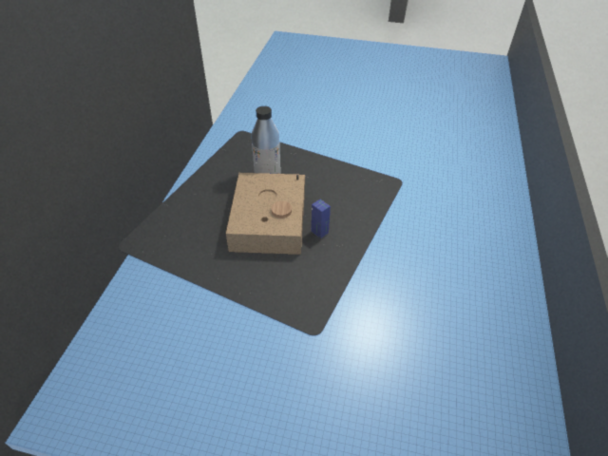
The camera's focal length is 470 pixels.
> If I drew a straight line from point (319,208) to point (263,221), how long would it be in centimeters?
About 11 centimetres
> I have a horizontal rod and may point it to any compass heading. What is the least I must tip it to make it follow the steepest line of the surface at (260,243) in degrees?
About 90 deg
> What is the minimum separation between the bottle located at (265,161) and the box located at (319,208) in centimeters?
About 14 centimetres
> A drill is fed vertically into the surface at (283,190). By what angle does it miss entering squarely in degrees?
About 0 deg
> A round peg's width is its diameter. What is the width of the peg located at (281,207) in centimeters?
About 4 centimetres
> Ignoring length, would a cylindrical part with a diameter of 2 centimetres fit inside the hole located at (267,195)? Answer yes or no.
Yes
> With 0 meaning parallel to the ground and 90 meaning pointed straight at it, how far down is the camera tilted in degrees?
About 46 deg
